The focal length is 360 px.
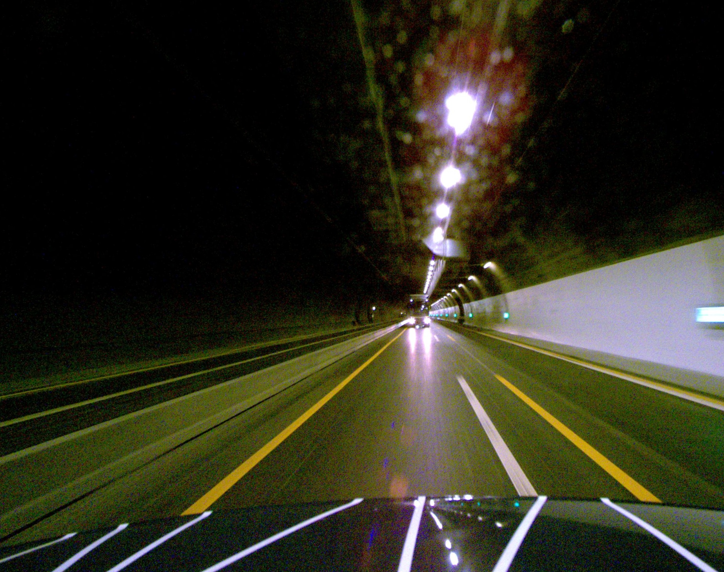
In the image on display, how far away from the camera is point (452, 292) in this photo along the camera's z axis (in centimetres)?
5842

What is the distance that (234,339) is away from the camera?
67.5ft

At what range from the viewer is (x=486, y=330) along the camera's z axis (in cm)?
2785

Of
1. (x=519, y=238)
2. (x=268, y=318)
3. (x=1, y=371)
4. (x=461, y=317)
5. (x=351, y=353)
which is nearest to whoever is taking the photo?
(x=1, y=371)

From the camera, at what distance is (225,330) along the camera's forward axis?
19877 millimetres

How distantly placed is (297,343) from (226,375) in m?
12.1

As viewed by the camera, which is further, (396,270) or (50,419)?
(396,270)

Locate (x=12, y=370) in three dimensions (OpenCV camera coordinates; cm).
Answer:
(-849, 217, 1037)

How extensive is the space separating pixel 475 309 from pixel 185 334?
112 feet

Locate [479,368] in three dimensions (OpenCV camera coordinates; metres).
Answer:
(3.41, 2.38, 9.72)

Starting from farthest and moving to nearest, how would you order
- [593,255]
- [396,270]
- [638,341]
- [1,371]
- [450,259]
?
[396,270] → [450,259] → [593,255] → [1,371] → [638,341]

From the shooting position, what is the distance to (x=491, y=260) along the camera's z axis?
23.7 meters

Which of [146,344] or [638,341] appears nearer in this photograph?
[638,341]

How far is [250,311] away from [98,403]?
14527mm

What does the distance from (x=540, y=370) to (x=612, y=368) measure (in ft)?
5.81

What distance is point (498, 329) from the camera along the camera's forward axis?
27546 mm

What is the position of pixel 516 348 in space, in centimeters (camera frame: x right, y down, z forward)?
(650, 262, 1394)

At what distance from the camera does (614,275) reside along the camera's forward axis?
10596mm

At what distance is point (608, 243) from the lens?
1032 centimetres

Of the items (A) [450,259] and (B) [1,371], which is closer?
(B) [1,371]

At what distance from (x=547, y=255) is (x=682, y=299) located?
303 inches

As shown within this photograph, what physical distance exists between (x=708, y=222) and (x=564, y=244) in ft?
21.8

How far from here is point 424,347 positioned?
56.0ft
